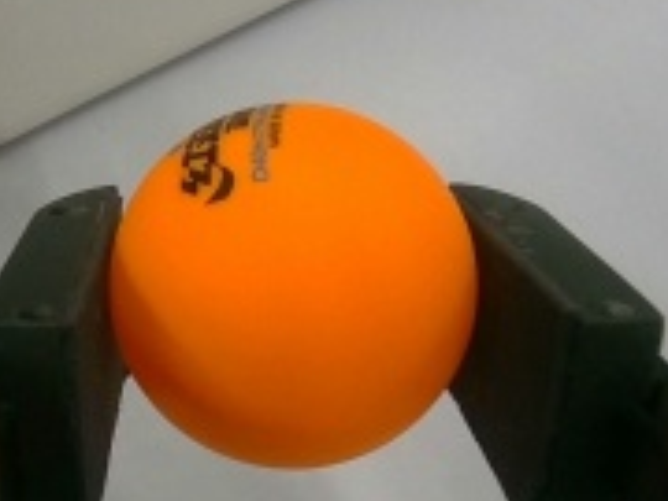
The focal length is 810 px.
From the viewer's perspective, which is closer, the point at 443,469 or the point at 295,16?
the point at 443,469

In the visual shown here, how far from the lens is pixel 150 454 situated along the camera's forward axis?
0.582 ft

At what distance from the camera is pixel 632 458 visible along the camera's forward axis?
84 millimetres

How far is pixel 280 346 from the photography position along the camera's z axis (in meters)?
0.082

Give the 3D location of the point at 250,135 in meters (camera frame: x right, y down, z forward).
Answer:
(-0.010, -0.013, 0.090)

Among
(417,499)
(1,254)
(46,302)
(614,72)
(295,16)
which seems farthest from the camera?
(295,16)

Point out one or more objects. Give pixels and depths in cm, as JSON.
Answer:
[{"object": "ball", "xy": [291, 283], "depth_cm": 8.2}]

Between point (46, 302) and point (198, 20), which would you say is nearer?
point (46, 302)

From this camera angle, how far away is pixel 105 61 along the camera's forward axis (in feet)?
0.767

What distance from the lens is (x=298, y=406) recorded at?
0.084 metres

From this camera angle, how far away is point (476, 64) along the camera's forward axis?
9.57 inches

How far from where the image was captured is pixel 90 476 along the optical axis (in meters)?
0.079

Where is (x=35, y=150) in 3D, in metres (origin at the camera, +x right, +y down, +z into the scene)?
(-0.091, -0.031, 0.237)

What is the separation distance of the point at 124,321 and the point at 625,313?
5.2cm

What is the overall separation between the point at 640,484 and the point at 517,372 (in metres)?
0.016

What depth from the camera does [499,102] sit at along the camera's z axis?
0.234 m

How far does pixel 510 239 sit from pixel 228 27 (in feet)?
0.593
